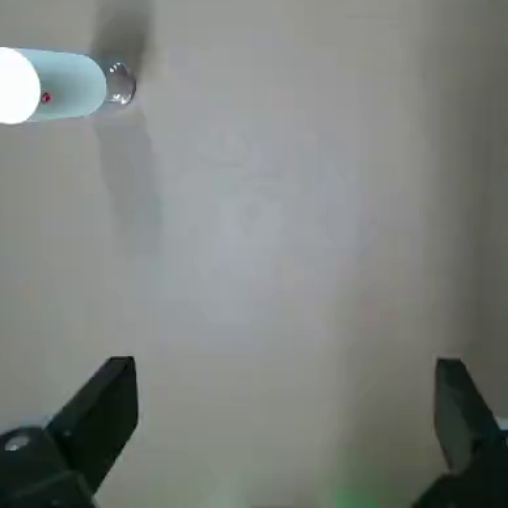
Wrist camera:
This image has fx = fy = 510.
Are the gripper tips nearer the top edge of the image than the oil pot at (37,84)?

No.

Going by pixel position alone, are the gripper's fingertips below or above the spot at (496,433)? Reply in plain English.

The gripper's fingertips appear above the spot at (496,433) in the picture.

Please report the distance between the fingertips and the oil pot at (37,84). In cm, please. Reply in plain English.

I estimate 35 cm.

